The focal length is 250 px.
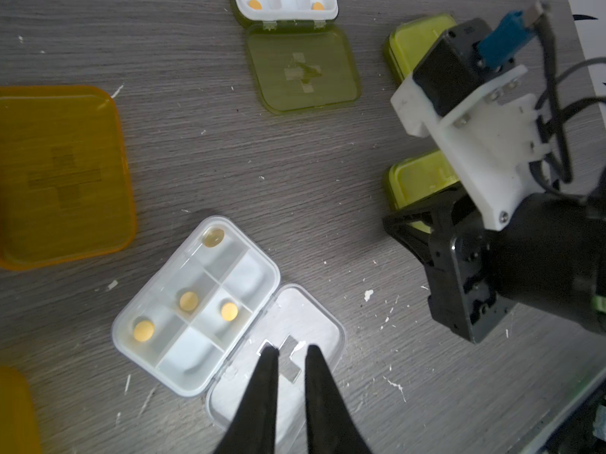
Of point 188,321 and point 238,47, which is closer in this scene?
point 188,321

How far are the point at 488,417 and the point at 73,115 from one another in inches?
16.74

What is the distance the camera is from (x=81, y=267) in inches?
5.74

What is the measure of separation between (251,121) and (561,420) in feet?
1.49

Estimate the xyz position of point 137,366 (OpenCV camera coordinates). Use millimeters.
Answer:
(-104, 82, 155)

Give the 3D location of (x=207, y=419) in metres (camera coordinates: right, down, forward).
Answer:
(-0.064, 0.120, 0.169)

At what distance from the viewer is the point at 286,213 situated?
205mm

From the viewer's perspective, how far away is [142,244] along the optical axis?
161 millimetres

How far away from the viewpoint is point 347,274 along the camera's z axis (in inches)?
8.76

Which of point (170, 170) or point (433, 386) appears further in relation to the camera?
point (433, 386)

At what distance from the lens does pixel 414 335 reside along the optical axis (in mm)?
244

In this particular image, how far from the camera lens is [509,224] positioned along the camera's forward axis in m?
0.13

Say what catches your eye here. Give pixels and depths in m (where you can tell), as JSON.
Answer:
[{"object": "clear pillbox", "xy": [196, 307]}, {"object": "bench", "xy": [231, 157], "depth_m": 0.190}, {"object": "pills", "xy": [229, 310], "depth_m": 0.175}]

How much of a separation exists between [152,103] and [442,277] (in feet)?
0.70

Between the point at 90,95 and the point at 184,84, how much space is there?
0.06 metres

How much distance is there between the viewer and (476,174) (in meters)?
0.13

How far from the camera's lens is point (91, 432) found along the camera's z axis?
0.14 m

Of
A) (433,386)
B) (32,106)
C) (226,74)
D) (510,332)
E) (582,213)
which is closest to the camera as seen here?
(582,213)
